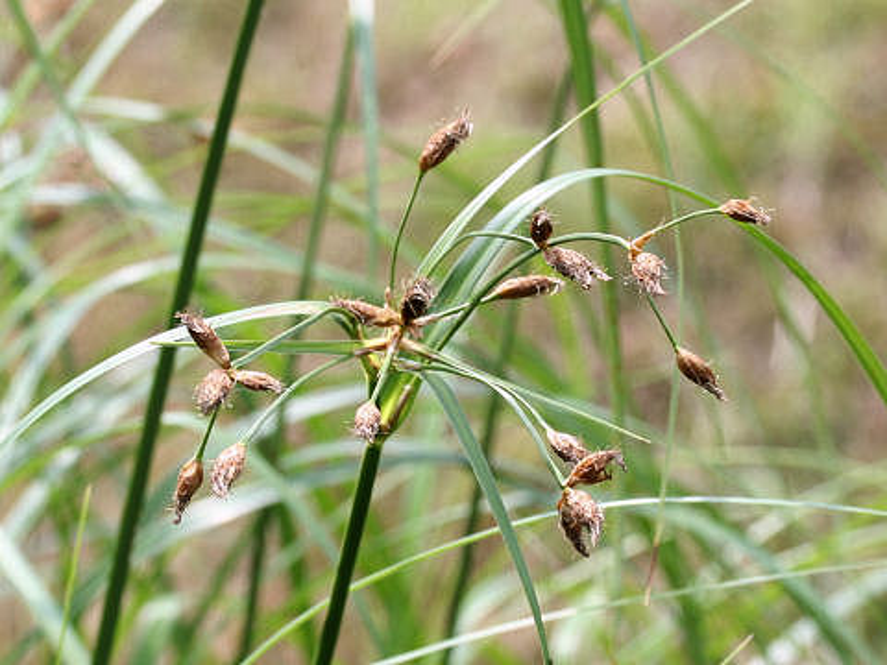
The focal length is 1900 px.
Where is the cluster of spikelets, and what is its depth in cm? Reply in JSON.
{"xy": [407, 338], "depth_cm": 24.4}
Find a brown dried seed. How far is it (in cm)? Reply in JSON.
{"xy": [575, 266], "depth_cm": 23.9}
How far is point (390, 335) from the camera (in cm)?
24.4
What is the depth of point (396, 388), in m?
0.252
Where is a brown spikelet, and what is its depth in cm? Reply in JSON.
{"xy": [527, 287], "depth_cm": 24.5}
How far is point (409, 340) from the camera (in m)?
0.244
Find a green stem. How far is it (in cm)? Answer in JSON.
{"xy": [401, 228], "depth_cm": 23.7}
